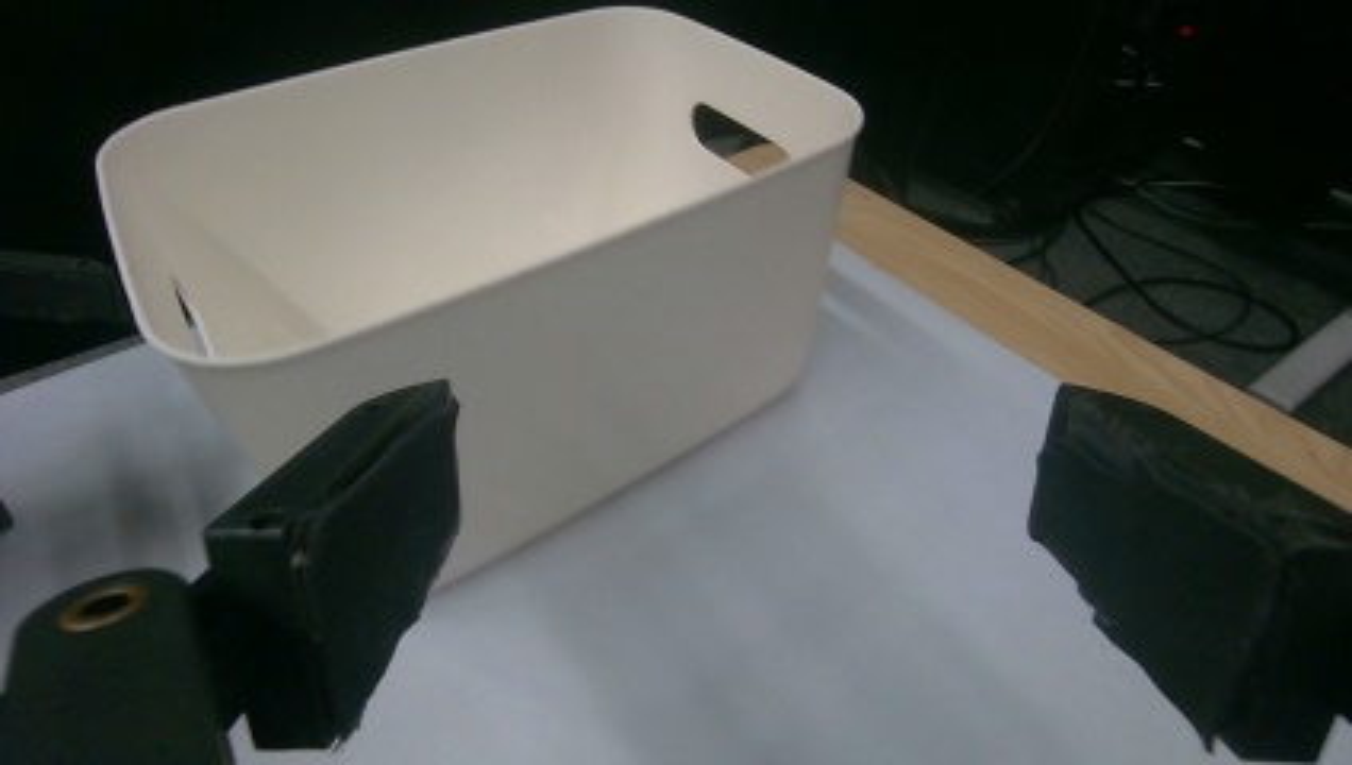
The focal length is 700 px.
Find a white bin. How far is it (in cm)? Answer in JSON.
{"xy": [454, 211], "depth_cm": 37.5}
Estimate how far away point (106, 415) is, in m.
0.361
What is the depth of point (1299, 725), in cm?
6.0
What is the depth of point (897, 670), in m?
0.263
